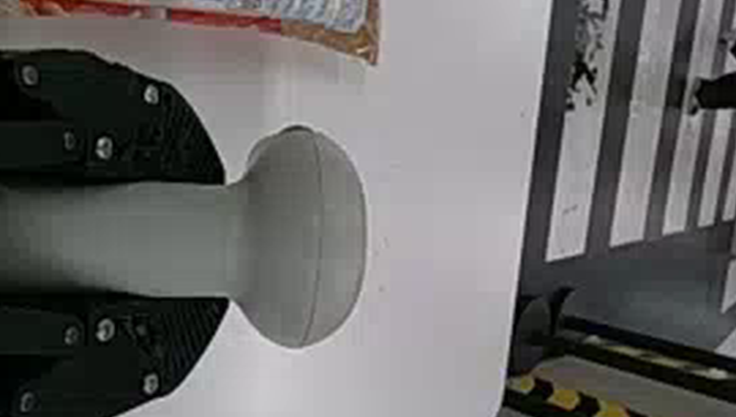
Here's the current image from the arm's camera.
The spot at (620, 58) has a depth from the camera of 266 cm.
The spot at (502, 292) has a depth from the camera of 58 cm.
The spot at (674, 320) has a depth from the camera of 429 cm.
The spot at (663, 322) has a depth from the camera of 403 cm.
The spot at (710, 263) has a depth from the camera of 493 cm.
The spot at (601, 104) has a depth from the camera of 257 cm.
